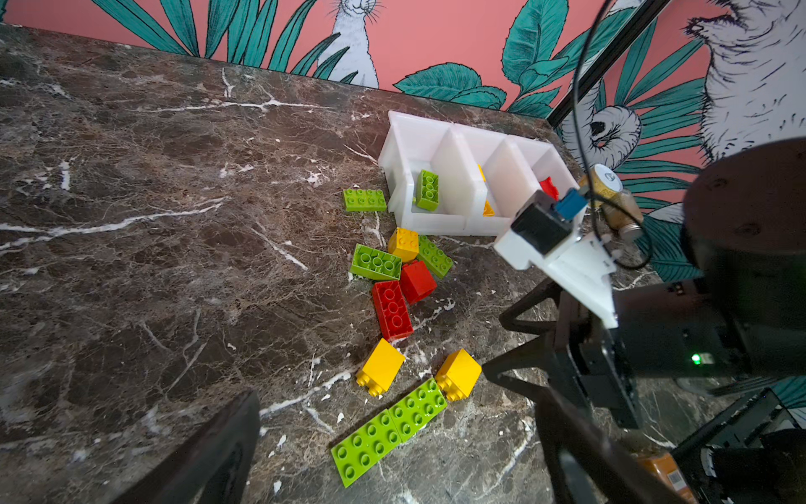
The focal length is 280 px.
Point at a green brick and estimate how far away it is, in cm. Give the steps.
Location: (376, 265)
Endpoints: (353, 258), (400, 272)
Size in the image = √((400 − 353)² + (272 − 258)²) = 49 px
Physical size ≈ 6.4 cm
Depth = focal length × physical size / size in the image = 280 × 6.4 / 49 = 36.6 cm
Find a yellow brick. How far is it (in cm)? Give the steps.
Location: (404, 242)
Endpoints: (391, 236), (418, 252)
Size in the image = √((418 − 391)² + (252 − 236)²) = 31 px
Physical size ≈ 4.0 cm
Depth = focal length × physical size / size in the image = 280 × 4.0 / 31 = 36.1 cm
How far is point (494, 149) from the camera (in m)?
0.538
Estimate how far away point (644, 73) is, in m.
0.680
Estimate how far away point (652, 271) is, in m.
0.623
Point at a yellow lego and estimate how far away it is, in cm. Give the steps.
Location: (376, 375)
Endpoints: (367, 360), (394, 378)
Size in the image = √((394 − 367)² + (378 − 360)²) = 32 px
Physical size ≈ 3.2 cm
Depth = focal length × physical size / size in the image = 280 × 3.2 / 32 = 28.0 cm
